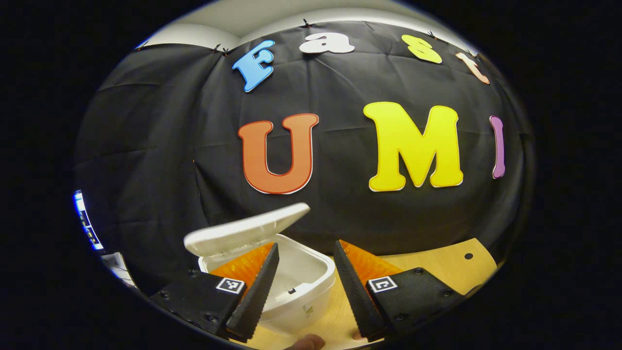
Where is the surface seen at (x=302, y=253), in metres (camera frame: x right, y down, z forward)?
(-0.013, 0.153, 0.248)

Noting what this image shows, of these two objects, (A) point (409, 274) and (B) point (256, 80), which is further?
(B) point (256, 80)

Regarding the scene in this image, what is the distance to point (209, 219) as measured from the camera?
0.606m

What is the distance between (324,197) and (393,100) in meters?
0.406

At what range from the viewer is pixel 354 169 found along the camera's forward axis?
42.7 centimetres

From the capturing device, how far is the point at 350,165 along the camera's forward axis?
430mm

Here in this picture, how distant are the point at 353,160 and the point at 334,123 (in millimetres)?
141

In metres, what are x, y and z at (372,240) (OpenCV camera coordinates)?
(0.209, 0.236, 0.453)

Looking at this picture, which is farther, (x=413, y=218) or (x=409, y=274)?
(x=413, y=218)

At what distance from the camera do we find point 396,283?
5.8 centimetres

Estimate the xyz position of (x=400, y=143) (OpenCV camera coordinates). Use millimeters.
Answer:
(256, -111, 376)

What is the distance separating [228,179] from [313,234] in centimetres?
39.5

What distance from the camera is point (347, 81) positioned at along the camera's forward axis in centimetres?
40.5

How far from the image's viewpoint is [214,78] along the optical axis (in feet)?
1.788

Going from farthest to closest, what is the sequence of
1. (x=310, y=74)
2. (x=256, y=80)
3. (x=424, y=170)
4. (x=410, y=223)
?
(x=256, y=80), (x=310, y=74), (x=410, y=223), (x=424, y=170)

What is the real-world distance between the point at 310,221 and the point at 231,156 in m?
0.404

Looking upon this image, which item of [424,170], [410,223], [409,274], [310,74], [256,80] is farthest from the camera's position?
[256,80]

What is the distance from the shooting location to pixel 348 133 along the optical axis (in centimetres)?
42.5

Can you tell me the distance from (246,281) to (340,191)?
15.61 inches

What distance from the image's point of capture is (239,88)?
53.7 centimetres

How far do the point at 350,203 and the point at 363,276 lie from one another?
369mm

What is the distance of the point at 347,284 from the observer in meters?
0.086

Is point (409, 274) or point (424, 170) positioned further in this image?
point (424, 170)
